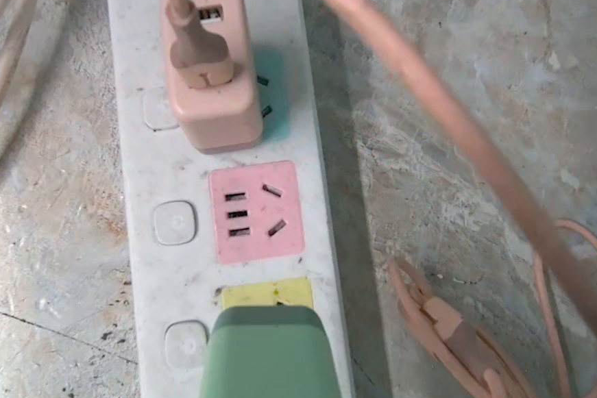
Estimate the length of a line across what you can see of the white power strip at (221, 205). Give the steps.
True size: about 7.6 cm
Edge pixels: (127, 217), (326, 193)
Apparent size = sqrt((326 - 127)^2 + (217 - 193)^2) = 200 px
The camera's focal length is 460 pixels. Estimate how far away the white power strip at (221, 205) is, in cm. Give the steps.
Distance = focal length * true size / apparent size = 460 * 7.6 / 200 = 17.5 cm
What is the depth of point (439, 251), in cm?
20.9
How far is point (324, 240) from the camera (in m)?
0.176
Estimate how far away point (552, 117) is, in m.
0.220
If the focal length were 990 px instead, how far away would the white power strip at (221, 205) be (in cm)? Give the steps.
Distance = focal length * true size / apparent size = 990 * 7.6 / 200 = 37.6 cm
